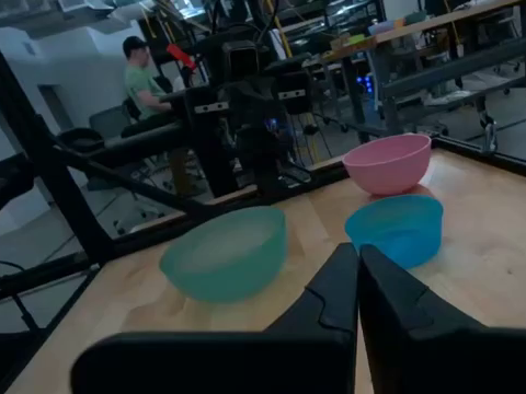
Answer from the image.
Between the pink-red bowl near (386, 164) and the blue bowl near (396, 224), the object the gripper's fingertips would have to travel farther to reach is the pink-red bowl.
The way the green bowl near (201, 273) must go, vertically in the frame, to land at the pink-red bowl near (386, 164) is up.
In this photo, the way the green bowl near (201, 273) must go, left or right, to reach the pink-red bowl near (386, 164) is right.
